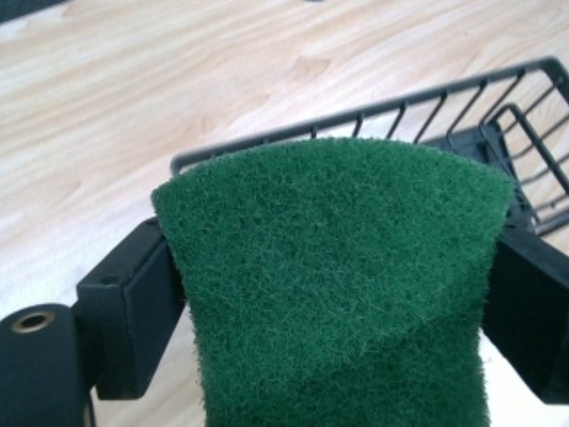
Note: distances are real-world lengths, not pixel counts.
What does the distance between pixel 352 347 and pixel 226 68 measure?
0.308m

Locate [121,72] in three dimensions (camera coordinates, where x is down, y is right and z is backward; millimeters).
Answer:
(-119, -136, -323)

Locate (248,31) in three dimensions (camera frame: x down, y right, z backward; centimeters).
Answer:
(-16.6, -3.3, -35.1)

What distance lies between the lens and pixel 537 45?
14.70 inches

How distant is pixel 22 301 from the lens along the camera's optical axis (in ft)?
0.821

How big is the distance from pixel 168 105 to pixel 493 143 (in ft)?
0.825

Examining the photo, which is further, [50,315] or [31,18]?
[31,18]

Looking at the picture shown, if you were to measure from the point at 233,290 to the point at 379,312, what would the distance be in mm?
28

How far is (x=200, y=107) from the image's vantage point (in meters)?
0.316

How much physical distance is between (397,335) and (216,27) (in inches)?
13.66

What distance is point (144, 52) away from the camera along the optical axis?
1.090ft

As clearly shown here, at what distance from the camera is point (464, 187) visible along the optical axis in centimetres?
7.4

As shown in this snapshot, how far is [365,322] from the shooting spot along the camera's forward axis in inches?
2.85

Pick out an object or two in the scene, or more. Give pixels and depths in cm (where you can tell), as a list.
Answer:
- sponge (328, 285): 7.3 cm
- dark wire basket (479, 114)

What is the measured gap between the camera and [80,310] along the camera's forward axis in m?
0.067

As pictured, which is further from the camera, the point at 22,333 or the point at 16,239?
the point at 16,239

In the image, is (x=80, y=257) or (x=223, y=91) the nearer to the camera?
(x=80, y=257)

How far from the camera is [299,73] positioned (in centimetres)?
33.7
